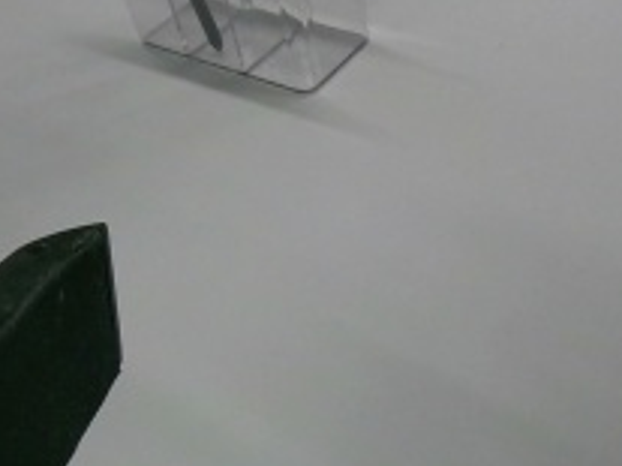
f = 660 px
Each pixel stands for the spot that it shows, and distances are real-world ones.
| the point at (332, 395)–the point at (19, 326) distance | 15.6 cm. |
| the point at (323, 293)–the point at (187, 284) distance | 5.4 cm. |
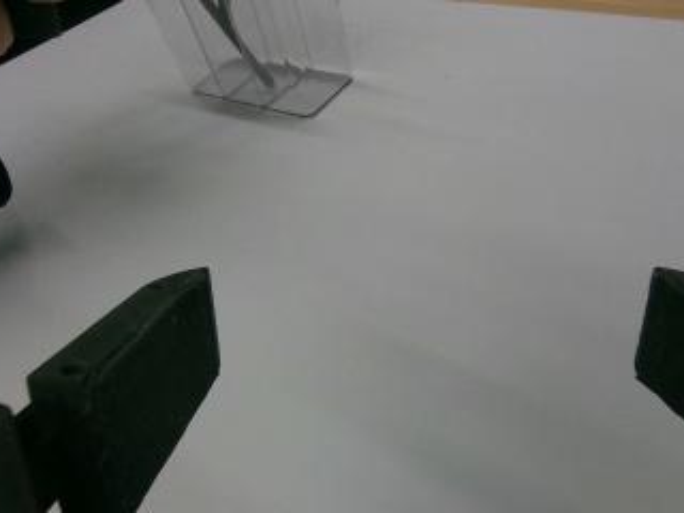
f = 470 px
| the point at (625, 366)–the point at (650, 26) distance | 28.8 cm. |
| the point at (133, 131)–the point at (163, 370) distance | 33.5 cm. |
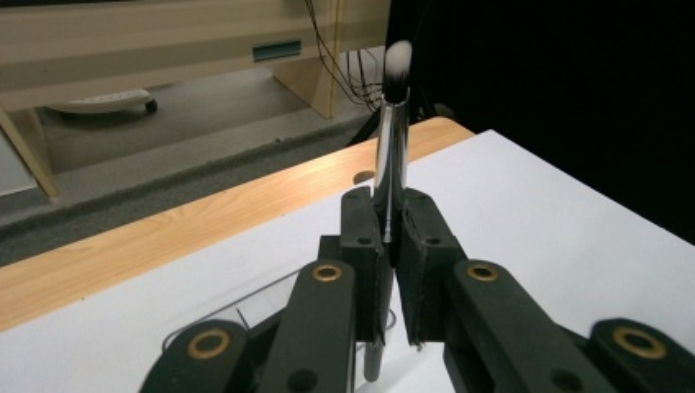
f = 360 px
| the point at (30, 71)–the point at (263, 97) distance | 102.2 cm. |
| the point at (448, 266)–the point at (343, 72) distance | 187.0 cm. |
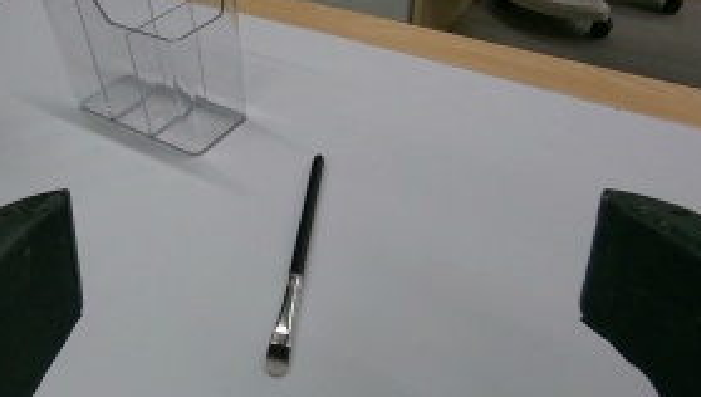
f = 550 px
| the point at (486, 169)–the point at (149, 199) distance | 21.1 cm. |
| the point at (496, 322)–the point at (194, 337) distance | 14.3 cm. |
